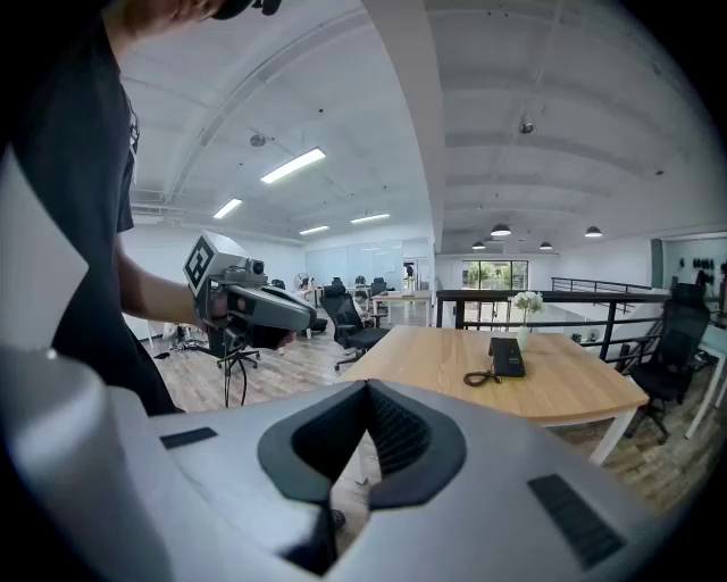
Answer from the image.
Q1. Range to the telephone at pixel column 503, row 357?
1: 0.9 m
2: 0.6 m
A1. 2: 0.6 m

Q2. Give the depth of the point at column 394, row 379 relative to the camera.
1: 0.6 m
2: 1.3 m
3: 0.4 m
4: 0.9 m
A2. 1: 0.6 m

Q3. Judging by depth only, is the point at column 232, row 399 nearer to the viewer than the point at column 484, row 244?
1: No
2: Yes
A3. 2: Yes

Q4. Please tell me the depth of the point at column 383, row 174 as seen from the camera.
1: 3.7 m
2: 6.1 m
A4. 1: 3.7 m

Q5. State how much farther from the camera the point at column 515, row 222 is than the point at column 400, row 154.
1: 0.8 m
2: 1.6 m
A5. 2: 1.6 m

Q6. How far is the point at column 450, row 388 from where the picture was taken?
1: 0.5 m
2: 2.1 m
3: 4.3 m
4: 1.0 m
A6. 1: 0.5 m

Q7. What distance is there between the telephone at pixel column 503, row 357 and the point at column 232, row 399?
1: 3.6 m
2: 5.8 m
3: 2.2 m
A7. 3: 2.2 m

